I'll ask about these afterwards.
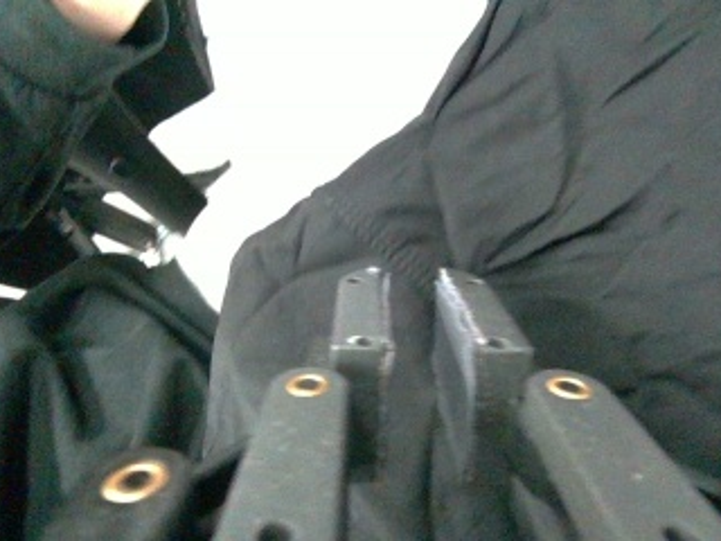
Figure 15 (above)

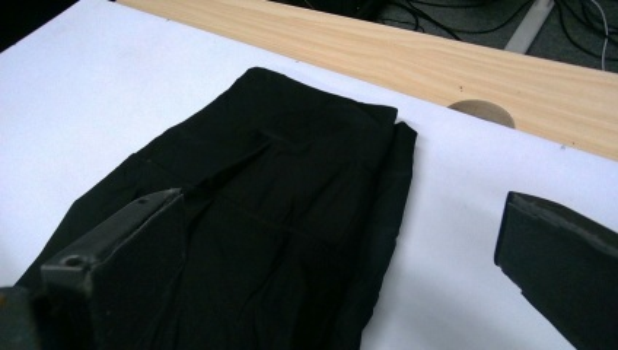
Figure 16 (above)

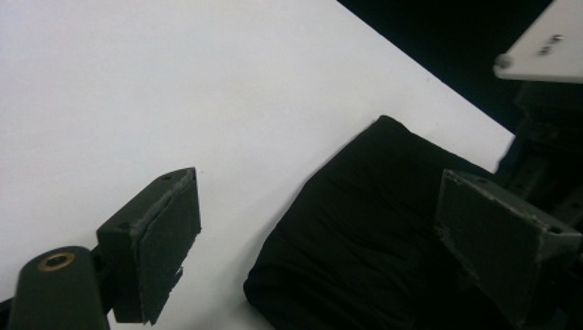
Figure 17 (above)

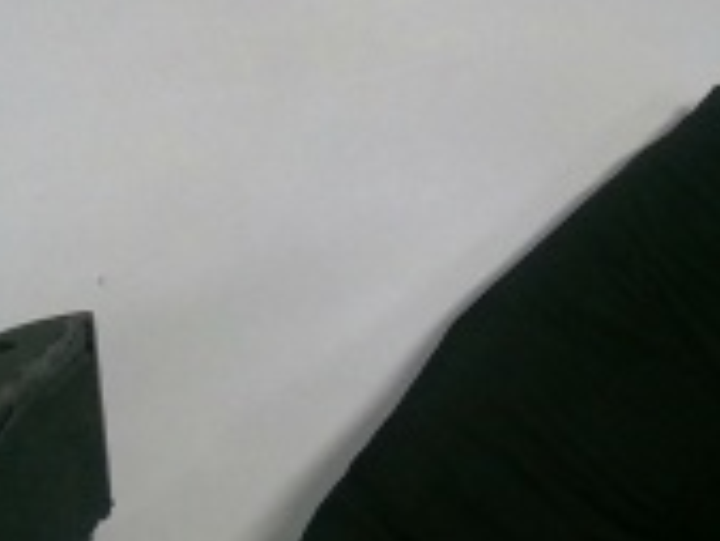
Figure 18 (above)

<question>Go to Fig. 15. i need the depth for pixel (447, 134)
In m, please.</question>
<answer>Roughly 0.167 m.</answer>
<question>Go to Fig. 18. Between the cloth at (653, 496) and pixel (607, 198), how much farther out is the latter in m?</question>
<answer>Roughly 0.052 m.</answer>
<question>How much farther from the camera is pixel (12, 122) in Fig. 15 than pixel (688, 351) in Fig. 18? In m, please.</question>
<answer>0.050 m.</answer>
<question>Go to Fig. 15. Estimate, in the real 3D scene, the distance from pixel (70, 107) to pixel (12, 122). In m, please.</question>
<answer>Roughly 0.029 m.</answer>
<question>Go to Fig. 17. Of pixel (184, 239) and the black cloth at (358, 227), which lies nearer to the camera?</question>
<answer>Pixel (184, 239).</answer>
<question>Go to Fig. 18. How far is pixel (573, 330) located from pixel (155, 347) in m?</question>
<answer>Roughly 0.085 m.</answer>
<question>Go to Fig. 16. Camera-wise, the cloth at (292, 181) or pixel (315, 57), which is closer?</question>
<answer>The cloth at (292, 181).</answer>
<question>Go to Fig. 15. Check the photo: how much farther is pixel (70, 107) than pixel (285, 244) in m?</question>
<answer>Roughly 0.067 m.</answer>
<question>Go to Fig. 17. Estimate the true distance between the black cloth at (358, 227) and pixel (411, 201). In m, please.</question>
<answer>Roughly 0.061 m.</answer>
